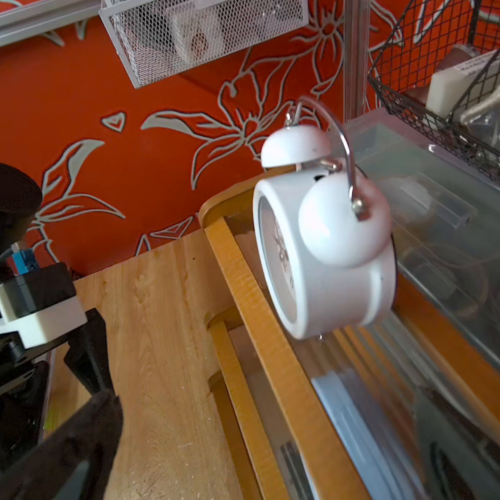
remaining fingertip advance to the white round clock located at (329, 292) (cm)	4.4
required lateral move for the white round clock	right
wrist-cam vertical offset from the tool axis to the white round clock (cm)	0.9 up
